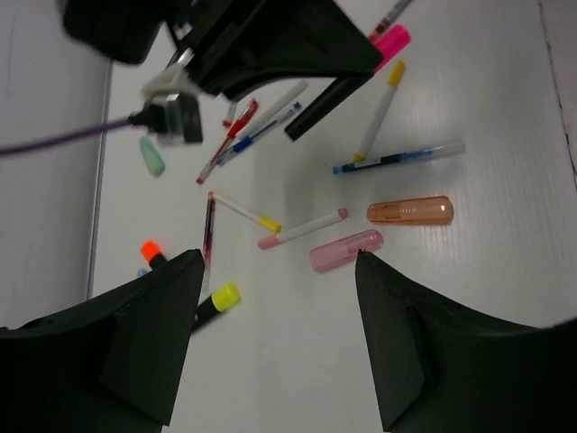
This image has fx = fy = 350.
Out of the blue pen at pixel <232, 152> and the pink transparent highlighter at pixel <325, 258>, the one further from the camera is the blue pen.
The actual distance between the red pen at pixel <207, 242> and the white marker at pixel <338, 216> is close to 20.2 centimetres.
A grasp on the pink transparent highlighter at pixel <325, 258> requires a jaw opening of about 2.7 centimetres.
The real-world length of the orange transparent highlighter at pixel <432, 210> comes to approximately 8.5 centimetres.
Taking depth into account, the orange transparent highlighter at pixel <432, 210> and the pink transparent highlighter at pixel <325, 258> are 12.5 centimetres apart.
